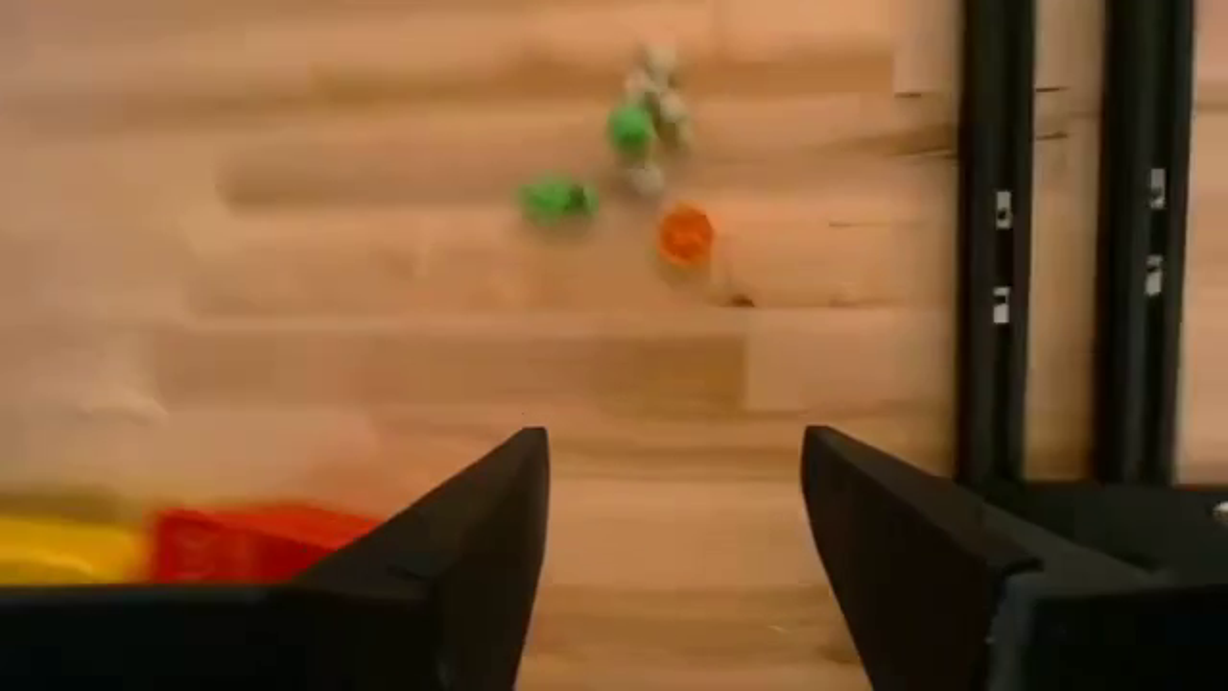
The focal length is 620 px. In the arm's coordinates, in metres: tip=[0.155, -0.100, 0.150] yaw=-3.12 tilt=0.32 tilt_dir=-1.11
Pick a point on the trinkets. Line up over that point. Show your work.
Trinkets: at (632, 127)
Where the gripper would land: (703, 360)
Gap right in the image ~ -0.031 m
Gap up in the image ~ 0.099 m
Image right, in the arm's axes = (cos(yaw), sin(yaw)) = (cos(-3.12), sin(-3.12)) = (-1.000, -0.022)
Image up, in the arm's axes = (-sin(yaw), cos(yaw)) = (0.022, -1.000)
Move = gap right * image right + gap up * image up = -0.031 * (-1.000, -0.022) + 0.099 * (0.022, -1.000) = (0.033, -0.098) m
Goal = tip + move = (0.155, -0.100) + (0.033, -0.098) = (0.188, -0.198) m
Distance to move = sqrt(0.033**2 + (-0.098)**2) = 0.103 m
Lined up to begin with (within 0.02 m)? 0.103 >= 0.02, so no
